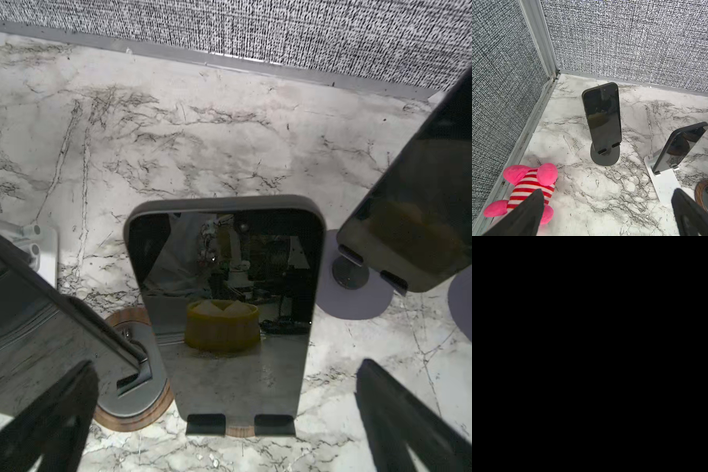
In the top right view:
Question: nearest to the jaws — the black round stand @ (604, 157) or the pink striped plush @ (529, 184)? Tell me briefly.
Answer: closer: the pink striped plush

Question: How far forward of the tool tip is the white stand @ (666, 184), along the tool axis? Tell me briefly.
Answer: 16.8 cm ahead.

Question: To grab the white stand @ (666, 184), do I steer left or right? Tell me briefly.
Answer: Right, no doubt.

